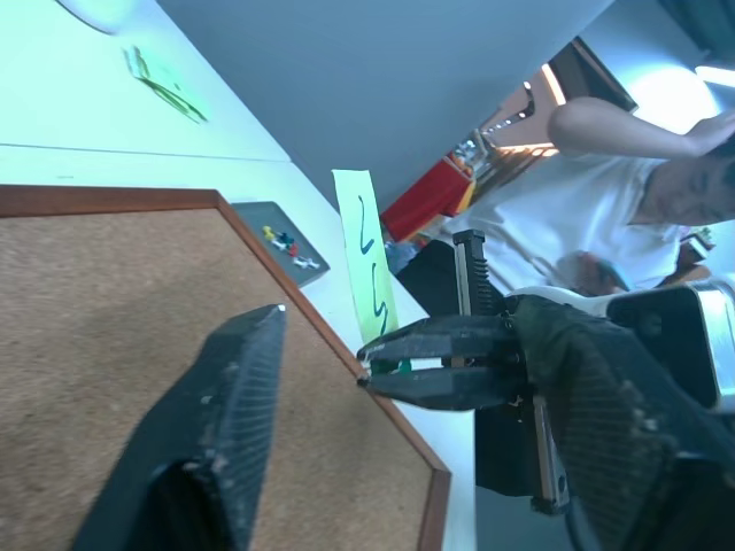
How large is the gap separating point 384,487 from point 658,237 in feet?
3.055

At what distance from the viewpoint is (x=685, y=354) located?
14.9 centimetres

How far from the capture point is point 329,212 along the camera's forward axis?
0.657 meters

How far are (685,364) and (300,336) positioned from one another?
231 millimetres

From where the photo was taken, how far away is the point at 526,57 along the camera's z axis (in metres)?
0.874

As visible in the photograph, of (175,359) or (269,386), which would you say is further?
(175,359)

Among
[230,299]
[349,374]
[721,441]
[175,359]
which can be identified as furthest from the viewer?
[349,374]

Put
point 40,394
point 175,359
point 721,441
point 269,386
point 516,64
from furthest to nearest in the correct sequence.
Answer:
1. point 516,64
2. point 175,359
3. point 40,394
4. point 269,386
5. point 721,441

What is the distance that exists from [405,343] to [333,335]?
0.238 m

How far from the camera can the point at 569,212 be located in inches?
37.09

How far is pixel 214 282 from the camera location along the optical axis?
0.284 metres

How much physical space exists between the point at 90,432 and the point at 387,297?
11.9 centimetres

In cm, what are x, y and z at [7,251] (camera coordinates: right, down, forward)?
(-14.9, -1.1, 18.5)

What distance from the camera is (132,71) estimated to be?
0.428m

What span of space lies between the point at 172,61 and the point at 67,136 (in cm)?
31.7

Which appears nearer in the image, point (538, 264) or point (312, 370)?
point (312, 370)

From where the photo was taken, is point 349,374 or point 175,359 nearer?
point 175,359

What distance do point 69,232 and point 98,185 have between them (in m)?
0.072

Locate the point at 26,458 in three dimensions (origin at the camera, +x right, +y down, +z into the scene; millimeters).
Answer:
(-109, 58, 143)

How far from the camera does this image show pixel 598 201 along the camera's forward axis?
3.059ft

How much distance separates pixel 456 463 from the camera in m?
0.407

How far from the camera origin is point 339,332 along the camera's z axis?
407 millimetres

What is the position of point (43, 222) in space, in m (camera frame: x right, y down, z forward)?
(-0.152, -0.026, 0.210)
